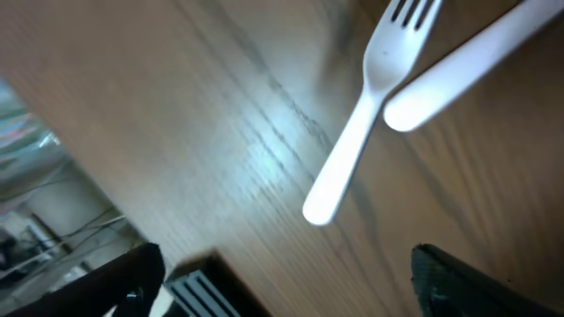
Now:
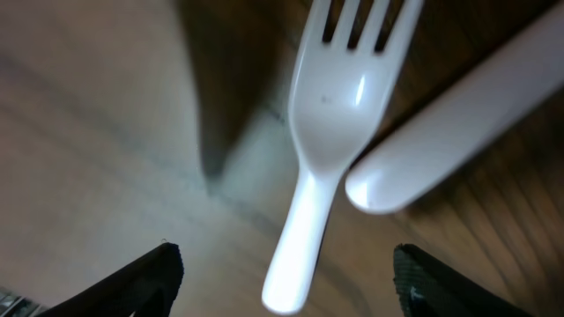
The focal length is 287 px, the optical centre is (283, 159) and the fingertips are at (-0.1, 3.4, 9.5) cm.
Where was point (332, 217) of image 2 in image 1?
[371, 135]
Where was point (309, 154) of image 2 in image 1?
[370, 81]
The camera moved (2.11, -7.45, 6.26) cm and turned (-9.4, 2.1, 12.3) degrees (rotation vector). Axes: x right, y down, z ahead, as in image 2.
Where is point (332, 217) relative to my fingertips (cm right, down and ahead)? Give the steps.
Same point in image 1: (371, 135)
Lens distortion: small
Without the rotation = (371, 135) rotated by (9.4, -2.1, -12.3) degrees = (350, 70)
Parallax in y = 70 - 217 = -147 px
Pixels from centre = 70 - 159 = -89 px
Depth = (focal length · move down - pixels from centre · move ahead) / parallax = (287 · (-7.45) - (-89) · 6.26) / (-147) = (-2138.15 - (-557.14)) / (-147) = -1581.01 / (-147) = 10.8 cm
Right of the camera = (x - centre x) · depth / focal length = (332 - 283) · 10.8 / 287 = 1.8 cm
Down from the camera = (y - centre y) · depth / focal length = (217 - 159) · 10.8 / 287 = 2.2 cm
Offset = (right, down, depth) - fingertips = (1.8, 2.2, 10.8) - (-0.1, 3.4, 9.5) = (1.9, -1.2, 1.3) cm
Between the fingers? no
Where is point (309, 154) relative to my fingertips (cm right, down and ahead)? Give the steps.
Same point in image 1: (370, 81)
Lens distortion: small
Without the rotation = (370, 81) rotated by (9.4, -2.1, -12.3) degrees = (339, 12)
Parallax in y = 12 - 154 = -142 px
Pixels from centre = 12 - 159 = -147 px
Depth = (focal length · move down - pixels from centre · move ahead) / parallax = (287 · (-7.45) - (-147) · 6.26) / (-142) = (-2138.15 - (-920.22)) / (-142) = -1217.93 / (-142) = 8.6 cm
Right of the camera = (x - centre x) · depth / focal length = (309 - 283) · 8.6 / 287 = 0.8 cm
Down from the camera = (y - centre y) · depth / focal length = (154 - 159) · 8.6 / 287 = -0.1 cm
Offset = (right, down, depth) - fingertips = (0.8, -0.1, 8.6) - (-0.1, 3.4, 9.5) = (0.9, -3.5, -0.9) cm
Between the fingers? no
